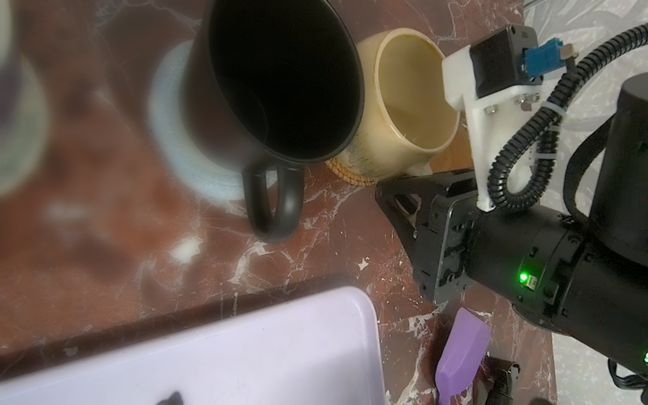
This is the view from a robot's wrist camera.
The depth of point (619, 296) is 145 millimetres.
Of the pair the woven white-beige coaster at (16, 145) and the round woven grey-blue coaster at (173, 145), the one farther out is the round woven grey-blue coaster.
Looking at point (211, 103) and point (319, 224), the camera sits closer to point (211, 103).
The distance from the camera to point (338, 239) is 316 millimetres.
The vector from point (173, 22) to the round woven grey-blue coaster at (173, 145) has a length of 82 millimetres.
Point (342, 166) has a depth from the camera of 294 millimetres.
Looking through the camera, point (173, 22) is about 256 millimetres away.
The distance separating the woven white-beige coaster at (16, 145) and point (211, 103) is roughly 113 millimetres.
